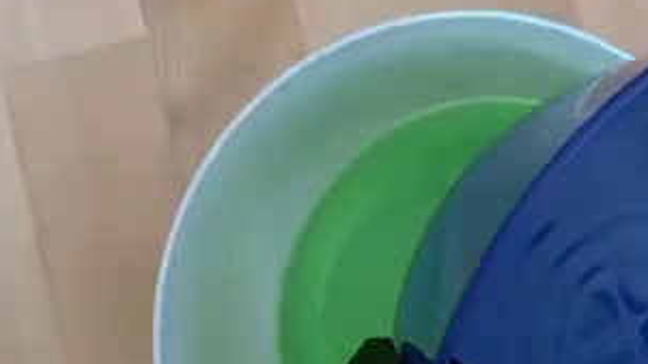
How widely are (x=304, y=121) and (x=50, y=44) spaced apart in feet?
0.305

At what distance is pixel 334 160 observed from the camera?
19.5 cm

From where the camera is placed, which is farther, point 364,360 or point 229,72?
point 229,72

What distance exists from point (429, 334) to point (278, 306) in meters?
0.111

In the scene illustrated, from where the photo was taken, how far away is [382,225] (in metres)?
0.201

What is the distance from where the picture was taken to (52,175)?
0.718ft

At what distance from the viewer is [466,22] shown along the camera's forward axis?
0.182 metres

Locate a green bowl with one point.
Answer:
[358,242]

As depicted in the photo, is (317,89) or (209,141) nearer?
(317,89)

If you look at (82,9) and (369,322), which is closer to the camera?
(369,322)

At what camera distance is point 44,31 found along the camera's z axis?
0.223m

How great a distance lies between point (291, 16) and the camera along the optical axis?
23.1 cm

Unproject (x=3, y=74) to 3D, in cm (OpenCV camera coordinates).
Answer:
(-9.9, -3.3, 22.0)

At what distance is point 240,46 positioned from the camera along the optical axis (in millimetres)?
229

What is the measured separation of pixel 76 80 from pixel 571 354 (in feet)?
0.547

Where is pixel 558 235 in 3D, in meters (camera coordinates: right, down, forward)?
(0.044, 0.010, 0.129)

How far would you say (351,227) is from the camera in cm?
20.0

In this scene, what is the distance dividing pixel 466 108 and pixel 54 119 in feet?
0.413
